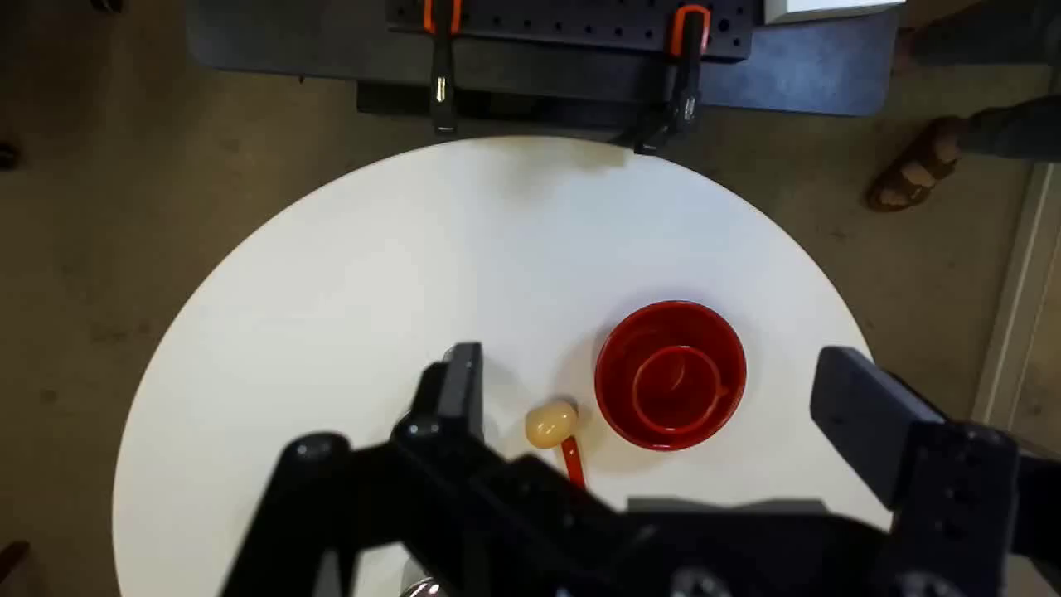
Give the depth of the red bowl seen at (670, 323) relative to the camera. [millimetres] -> 638
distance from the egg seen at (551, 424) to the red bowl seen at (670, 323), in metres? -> 0.165
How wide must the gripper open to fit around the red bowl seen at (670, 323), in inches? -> 5.9
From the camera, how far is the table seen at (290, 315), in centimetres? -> 64.4
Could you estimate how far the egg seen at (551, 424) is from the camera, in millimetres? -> 647
